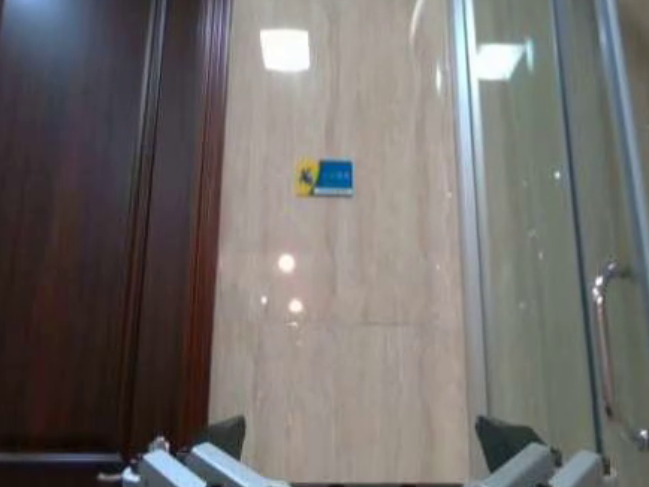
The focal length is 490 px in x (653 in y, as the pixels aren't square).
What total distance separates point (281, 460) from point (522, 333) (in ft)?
1.538

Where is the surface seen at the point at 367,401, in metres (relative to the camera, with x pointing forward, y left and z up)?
(0.920, -0.083, -0.226)

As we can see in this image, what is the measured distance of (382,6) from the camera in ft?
3.699

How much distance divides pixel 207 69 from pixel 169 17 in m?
0.235

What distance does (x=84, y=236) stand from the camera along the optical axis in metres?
1.070

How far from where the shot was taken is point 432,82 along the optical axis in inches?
43.10

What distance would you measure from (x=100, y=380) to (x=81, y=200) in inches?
12.02

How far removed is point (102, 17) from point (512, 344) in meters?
1.087

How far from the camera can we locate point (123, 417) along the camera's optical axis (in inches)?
38.59

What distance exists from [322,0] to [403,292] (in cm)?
53.3

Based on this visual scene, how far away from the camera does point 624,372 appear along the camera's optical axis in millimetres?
534

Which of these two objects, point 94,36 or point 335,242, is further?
point 94,36

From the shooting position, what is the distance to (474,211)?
0.996 metres

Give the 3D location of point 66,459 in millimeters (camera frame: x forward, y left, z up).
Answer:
(960, 510, -321)

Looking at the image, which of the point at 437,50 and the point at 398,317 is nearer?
the point at 398,317

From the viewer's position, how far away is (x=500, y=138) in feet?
3.336

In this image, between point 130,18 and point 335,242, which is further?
point 130,18

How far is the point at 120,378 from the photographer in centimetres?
99.9

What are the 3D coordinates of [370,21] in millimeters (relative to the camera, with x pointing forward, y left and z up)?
(1115, -105, 376)

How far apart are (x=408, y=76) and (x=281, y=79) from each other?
281 mm

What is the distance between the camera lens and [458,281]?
3.252 ft
